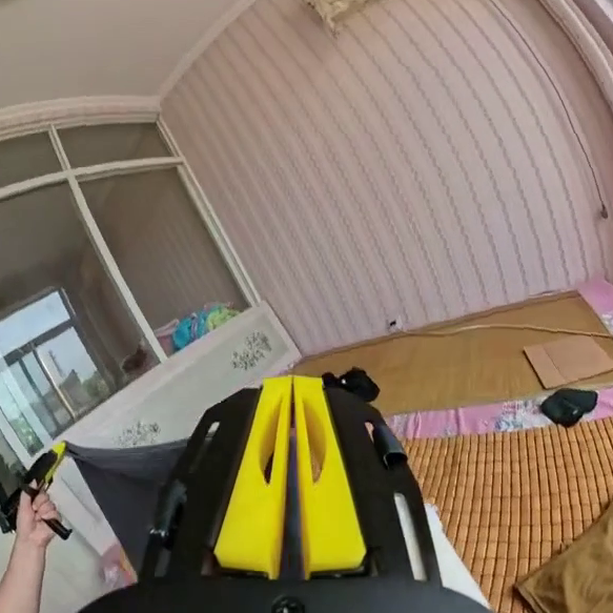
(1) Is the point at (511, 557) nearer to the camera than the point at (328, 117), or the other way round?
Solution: The point at (511, 557)
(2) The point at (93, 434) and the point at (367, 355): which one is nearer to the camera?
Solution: The point at (93, 434)
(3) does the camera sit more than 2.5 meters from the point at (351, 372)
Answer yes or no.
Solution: No
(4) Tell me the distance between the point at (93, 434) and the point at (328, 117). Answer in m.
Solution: 1.97 meters
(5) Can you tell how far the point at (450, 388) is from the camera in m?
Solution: 0.96 meters
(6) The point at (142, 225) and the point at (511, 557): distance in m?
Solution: 2.21 meters
